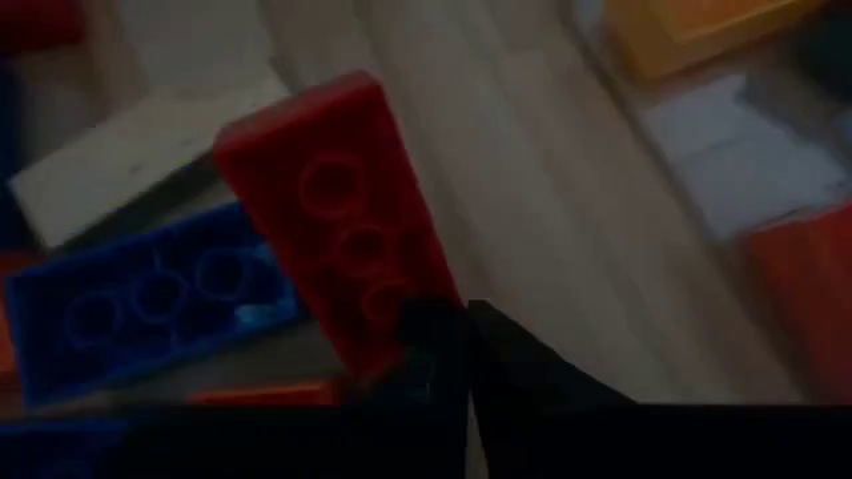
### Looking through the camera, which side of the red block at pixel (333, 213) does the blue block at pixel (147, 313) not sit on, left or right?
right

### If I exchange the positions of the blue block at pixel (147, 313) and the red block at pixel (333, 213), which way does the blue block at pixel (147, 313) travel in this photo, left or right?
right

